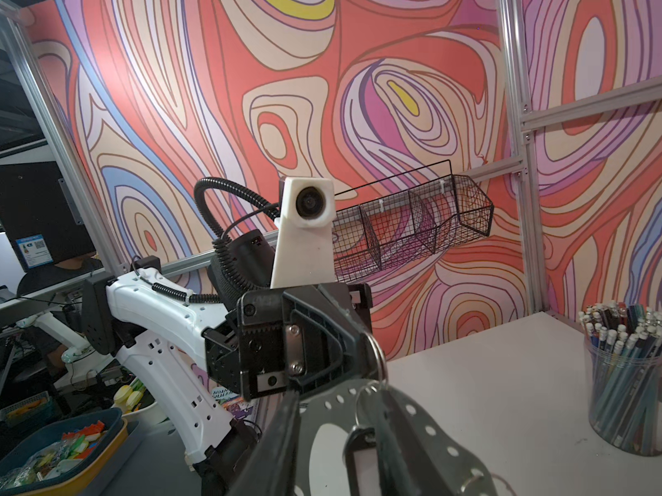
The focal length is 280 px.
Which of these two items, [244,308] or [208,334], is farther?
[208,334]

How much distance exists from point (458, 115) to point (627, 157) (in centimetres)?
32.3

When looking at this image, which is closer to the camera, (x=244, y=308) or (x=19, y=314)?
(x=244, y=308)

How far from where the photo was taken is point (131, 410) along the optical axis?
2.439 feet

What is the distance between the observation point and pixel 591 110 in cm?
50.1

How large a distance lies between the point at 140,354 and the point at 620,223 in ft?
2.807

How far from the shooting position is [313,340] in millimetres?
175

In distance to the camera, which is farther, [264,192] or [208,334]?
[264,192]

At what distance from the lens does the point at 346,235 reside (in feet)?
2.287

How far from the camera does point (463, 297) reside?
771 mm

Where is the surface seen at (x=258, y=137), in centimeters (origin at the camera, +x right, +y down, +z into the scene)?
(-16.8, -24.1, 65.2)

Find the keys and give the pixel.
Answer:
[359,461]

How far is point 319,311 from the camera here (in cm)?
15.5

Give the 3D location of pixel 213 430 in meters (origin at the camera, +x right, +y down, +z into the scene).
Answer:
(-0.176, 0.257, 0.422)

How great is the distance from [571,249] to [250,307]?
76.5cm

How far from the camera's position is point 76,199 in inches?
25.04

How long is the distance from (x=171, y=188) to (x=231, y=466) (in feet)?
1.801

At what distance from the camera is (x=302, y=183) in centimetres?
20.2
